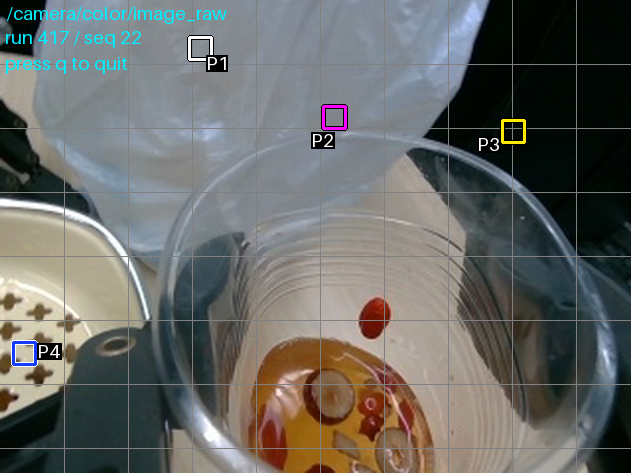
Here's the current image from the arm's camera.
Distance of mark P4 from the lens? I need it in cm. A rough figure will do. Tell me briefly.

About 14 cm.

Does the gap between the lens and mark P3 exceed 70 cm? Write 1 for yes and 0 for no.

1

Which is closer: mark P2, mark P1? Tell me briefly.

Mark P1 is closest.

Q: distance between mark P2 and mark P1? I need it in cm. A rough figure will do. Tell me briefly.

Around 7 cm.

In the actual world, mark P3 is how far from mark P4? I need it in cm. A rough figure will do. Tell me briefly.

154 cm or so.

